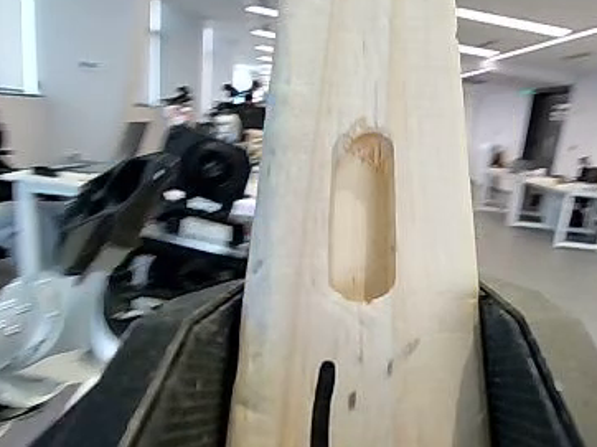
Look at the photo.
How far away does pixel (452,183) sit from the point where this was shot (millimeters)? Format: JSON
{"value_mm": 89}
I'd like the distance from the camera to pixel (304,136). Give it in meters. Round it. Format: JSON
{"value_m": 0.09}
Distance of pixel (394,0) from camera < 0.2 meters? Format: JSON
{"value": true}
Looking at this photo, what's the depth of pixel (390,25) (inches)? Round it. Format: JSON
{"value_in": 4}
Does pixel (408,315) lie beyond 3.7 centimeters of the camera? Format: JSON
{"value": true}
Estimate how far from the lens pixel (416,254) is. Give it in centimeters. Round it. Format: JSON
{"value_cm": 8}
